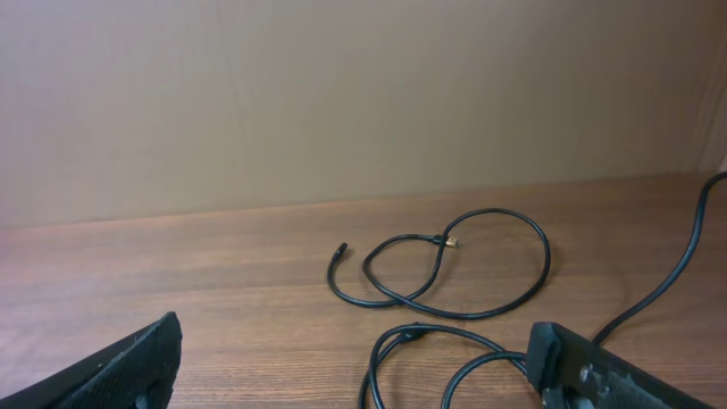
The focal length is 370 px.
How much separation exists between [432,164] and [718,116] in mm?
441

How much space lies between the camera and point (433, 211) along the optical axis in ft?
1.86

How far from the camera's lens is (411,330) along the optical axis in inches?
13.46

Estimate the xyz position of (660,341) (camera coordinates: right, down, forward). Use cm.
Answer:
(25.5, 11.7, 31.0)

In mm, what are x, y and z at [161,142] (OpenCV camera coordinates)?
(-329, -101, 608)

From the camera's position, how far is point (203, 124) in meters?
0.59

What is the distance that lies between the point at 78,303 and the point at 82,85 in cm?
34.5

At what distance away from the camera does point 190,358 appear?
0.35 meters

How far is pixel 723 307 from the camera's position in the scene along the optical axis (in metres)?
0.34

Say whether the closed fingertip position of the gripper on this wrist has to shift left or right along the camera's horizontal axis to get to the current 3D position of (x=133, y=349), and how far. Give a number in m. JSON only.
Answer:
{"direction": "left", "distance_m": 0.046}

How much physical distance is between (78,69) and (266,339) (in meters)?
0.52

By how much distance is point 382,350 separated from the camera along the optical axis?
1.082ft

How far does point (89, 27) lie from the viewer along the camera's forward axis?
53.4 centimetres

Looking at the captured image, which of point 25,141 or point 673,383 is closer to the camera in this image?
point 673,383

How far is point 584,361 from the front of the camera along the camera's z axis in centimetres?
7.5

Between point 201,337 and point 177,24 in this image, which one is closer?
point 201,337

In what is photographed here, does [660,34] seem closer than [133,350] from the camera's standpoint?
No

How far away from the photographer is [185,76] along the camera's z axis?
56.1cm

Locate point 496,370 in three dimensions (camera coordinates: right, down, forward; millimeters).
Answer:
(113, 138, 301)

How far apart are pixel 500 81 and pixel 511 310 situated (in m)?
0.35

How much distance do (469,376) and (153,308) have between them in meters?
0.35

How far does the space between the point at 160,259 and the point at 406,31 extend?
0.48 metres

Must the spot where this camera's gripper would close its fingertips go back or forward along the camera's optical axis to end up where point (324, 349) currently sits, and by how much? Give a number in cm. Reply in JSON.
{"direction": "forward", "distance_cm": 24.6}

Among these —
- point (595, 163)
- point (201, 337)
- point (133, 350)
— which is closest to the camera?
point (133, 350)

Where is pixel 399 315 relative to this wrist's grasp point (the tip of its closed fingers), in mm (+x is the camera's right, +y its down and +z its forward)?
(40, 78, 277)

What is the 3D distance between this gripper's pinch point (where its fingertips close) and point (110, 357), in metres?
0.05

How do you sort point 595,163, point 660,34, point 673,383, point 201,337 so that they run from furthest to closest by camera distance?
1. point 595,163
2. point 660,34
3. point 201,337
4. point 673,383
